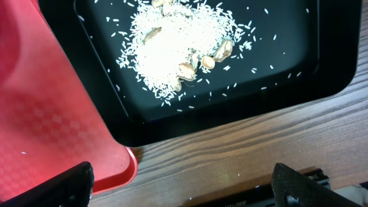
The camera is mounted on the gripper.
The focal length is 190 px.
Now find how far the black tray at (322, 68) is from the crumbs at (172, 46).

They're about 0.18 meters apart.

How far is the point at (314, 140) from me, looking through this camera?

About 0.27 meters from the camera.

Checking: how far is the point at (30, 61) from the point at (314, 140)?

roughly 0.39 meters

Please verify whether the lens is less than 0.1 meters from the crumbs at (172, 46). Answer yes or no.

No

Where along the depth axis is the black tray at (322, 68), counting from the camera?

It's about 0.21 meters away.

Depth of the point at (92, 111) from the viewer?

Approximately 0.25 meters.

